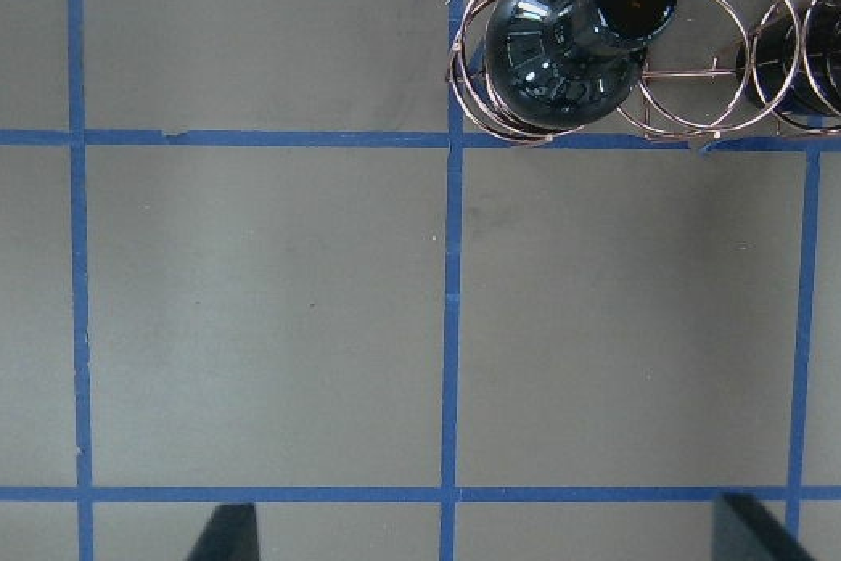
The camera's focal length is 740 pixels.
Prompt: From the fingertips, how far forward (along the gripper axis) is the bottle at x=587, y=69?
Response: Around 0.154 metres forward.

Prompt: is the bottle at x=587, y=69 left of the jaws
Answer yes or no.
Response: no

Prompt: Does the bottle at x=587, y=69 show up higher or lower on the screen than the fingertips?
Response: In the photo, the bottle at x=587, y=69 appears higher than the fingertips.

